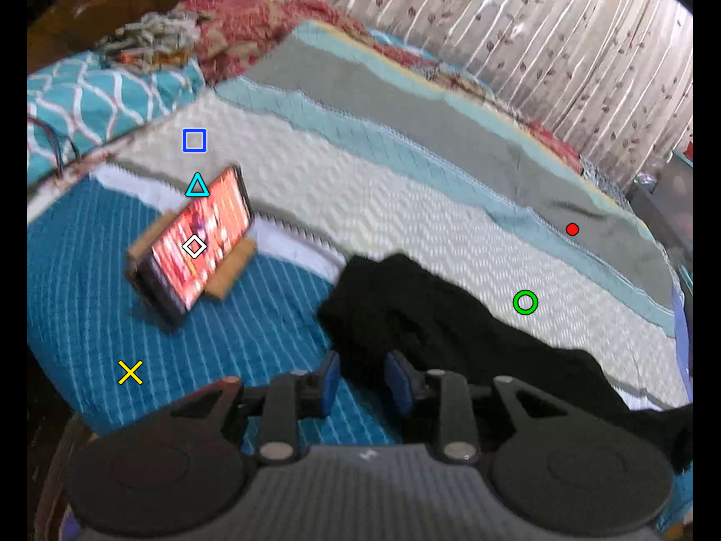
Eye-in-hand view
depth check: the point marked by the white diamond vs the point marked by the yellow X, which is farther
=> the point marked by the white diamond
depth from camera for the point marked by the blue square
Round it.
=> 39 centimeters
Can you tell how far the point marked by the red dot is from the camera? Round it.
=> 61 centimeters
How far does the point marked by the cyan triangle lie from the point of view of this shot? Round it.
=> 34 centimeters
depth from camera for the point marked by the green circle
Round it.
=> 43 centimeters
